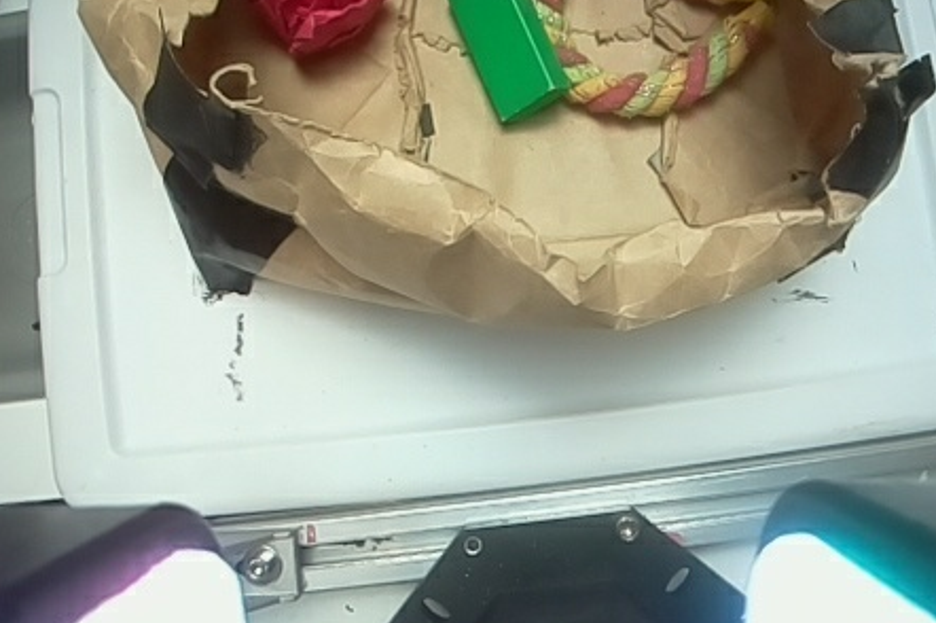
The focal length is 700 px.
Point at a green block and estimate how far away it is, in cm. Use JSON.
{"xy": [502, 37], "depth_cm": 27.3}
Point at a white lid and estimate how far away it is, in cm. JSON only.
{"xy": [530, 399], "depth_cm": 27.5}
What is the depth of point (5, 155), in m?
0.321
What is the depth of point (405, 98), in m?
0.288
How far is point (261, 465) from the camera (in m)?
0.278
